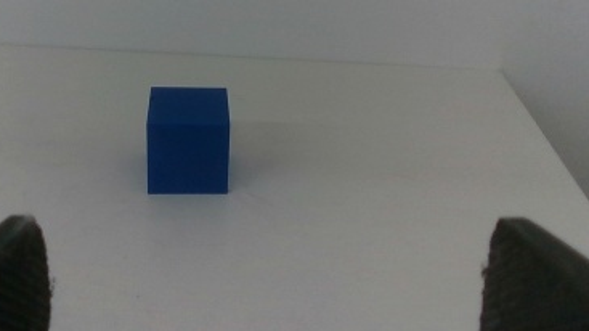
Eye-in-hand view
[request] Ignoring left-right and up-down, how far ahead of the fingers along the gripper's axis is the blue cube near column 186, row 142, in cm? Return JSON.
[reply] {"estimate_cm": 29.4}
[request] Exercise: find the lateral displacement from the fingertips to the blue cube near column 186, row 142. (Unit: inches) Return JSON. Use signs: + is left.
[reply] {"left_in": 1.3}
